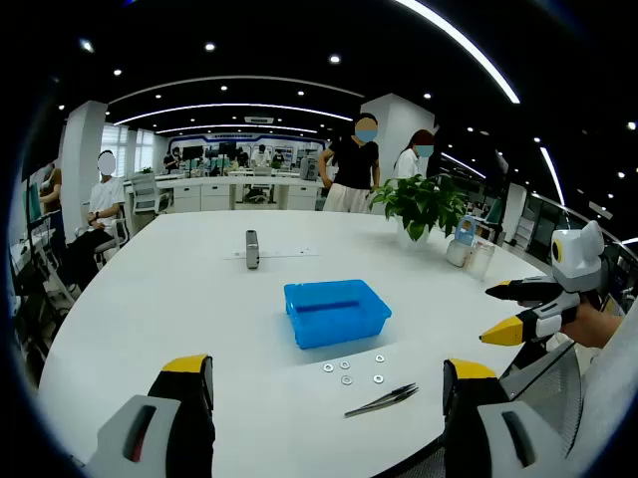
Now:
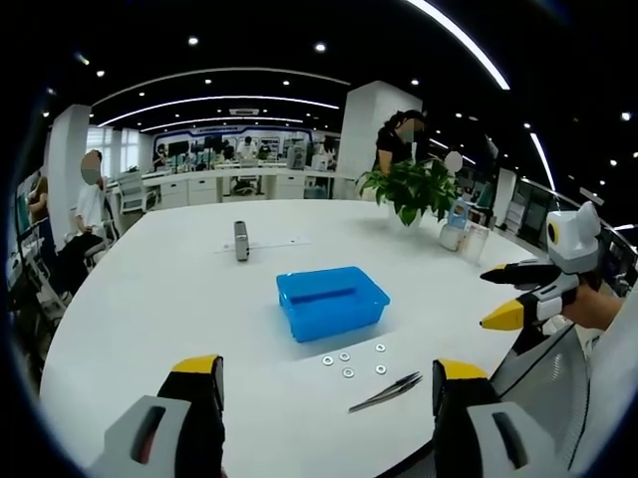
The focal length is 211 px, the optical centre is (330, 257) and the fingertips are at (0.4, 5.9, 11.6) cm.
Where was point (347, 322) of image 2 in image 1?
[349, 332]
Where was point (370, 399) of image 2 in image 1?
[366, 406]
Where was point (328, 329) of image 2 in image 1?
[330, 338]
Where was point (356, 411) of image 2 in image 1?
[352, 416]
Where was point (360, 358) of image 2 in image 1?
[359, 367]
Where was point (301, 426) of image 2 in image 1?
[298, 428]
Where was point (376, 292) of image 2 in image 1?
[379, 305]
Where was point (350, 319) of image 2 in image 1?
[352, 329]
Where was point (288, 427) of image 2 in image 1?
[285, 428]
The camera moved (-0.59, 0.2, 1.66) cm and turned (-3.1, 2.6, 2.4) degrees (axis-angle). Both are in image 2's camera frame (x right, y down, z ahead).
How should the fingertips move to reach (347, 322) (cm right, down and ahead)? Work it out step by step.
Match in image 1: (349, 332)
Lens distortion: small
Without the rotation = (349, 332) rotated by (3.1, -2.6, -2.4) degrees = (342, 319)
Shift in x = 342 - 347 = -5 px, too small to triangulate
Estimated depth ≈ 31.6 cm
Right of the camera ≈ 2.6 cm
Down from the camera ≈ 10.1 cm
Offset = (right, down, depth) - fingertips = (2.6, 10.1, 31.6) - (0.4, 5.9, 11.6) = (2.2, 4.2, 20.0) cm
Between the fingers? no
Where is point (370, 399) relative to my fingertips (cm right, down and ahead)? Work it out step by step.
Match in image 1: (366, 406)
Lens distortion: too large to triangulate
Estimated depth ≈ 22.2 cm
Right of the camera ≈ 5.2 cm
Down from the camera ≈ 18.3 cm
Offset = (right, down, depth) - fingertips = (5.2, 18.3, 22.2) - (0.4, 5.9, 11.6) = (4.8, 12.4, 10.6) cm
Between the fingers? no
